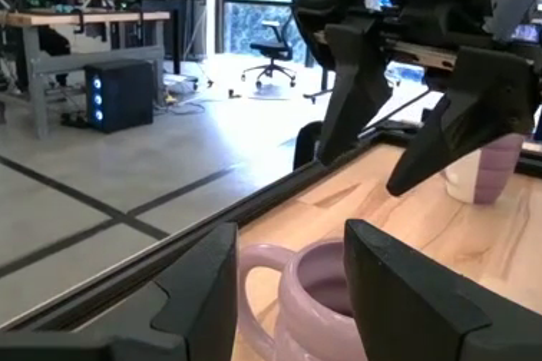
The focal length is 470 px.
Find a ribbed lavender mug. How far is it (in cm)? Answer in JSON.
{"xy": [478, 175], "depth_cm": 56.3}
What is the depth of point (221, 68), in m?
5.18
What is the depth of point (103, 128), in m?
3.21
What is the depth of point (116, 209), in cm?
222.7
